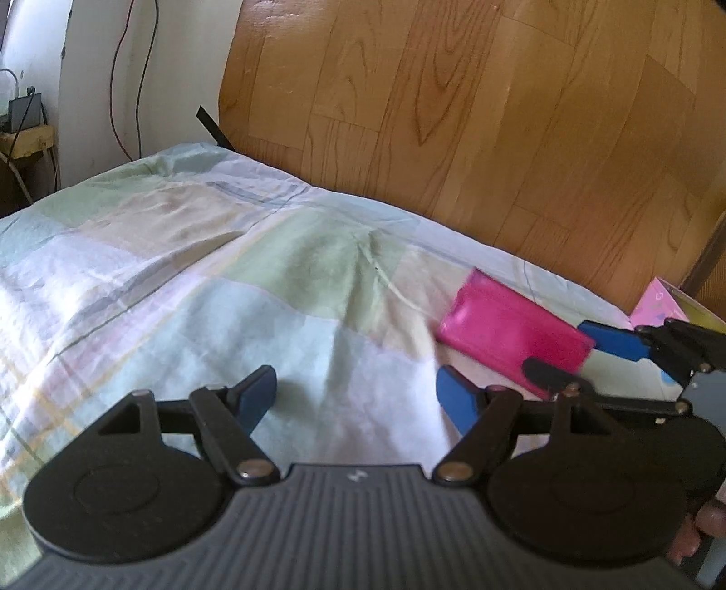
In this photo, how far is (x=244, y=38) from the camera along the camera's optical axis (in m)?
0.339

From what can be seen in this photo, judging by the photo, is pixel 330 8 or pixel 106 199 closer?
pixel 106 199

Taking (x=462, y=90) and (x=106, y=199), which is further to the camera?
(x=462, y=90)

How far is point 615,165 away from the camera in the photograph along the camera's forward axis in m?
0.293

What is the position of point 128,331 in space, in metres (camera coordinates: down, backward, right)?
(0.021, -0.153, -0.122)

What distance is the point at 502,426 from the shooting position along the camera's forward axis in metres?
0.077

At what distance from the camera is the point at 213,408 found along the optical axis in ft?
0.293

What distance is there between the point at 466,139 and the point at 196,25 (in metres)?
0.422

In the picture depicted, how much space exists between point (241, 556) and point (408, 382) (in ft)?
0.507

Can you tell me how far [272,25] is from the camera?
0.321 m

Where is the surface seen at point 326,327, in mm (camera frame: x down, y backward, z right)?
(21, -198, -17)

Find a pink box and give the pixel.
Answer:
(660, 301)

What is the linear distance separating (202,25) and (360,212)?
1.251ft

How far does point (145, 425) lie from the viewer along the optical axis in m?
0.068

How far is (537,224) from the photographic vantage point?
36.8 centimetres

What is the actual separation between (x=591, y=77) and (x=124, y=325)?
473mm

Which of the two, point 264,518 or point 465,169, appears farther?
point 465,169

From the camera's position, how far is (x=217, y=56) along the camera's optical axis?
36.4 centimetres
